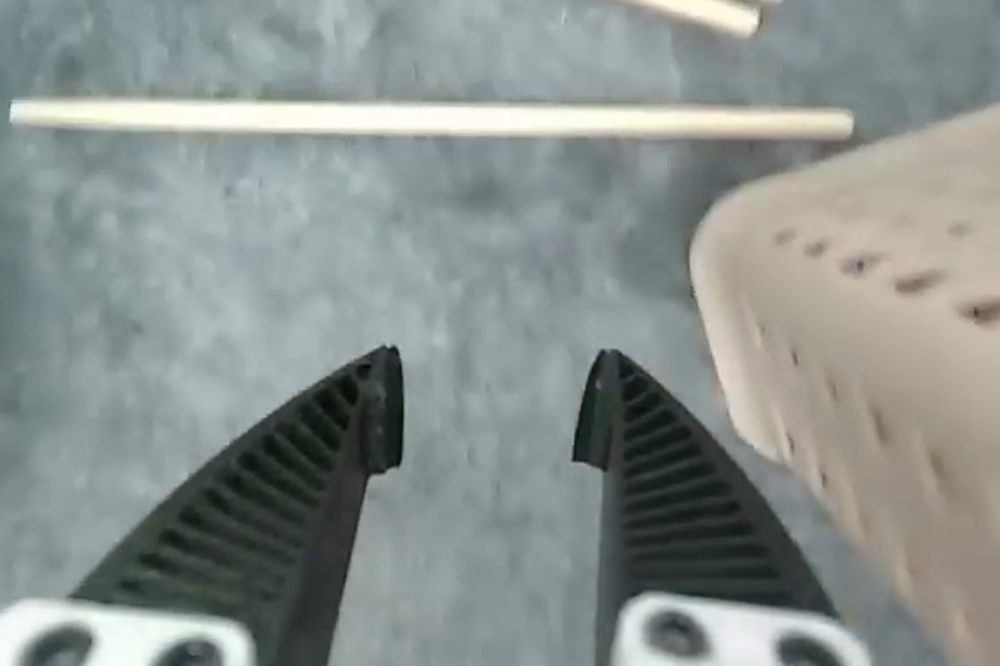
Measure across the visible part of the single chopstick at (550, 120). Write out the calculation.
Real size: about 20.4 cm
Endpoints: (9, 114), (854, 124)
Apparent size = sqrt((854 - 9)^2 + (124 - 114)^2) = 845 px
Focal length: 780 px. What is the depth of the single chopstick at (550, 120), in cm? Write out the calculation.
Distance = focal length * real size / apparent size = 780 * 20.4 / 845 = 18.8 cm
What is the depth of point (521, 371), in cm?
20.4
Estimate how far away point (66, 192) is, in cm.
19.5
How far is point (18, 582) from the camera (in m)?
0.216
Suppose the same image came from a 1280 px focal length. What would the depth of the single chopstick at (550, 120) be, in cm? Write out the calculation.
Distance = focal length * real size / apparent size = 1280 * 20.4 / 845 = 30.9 cm
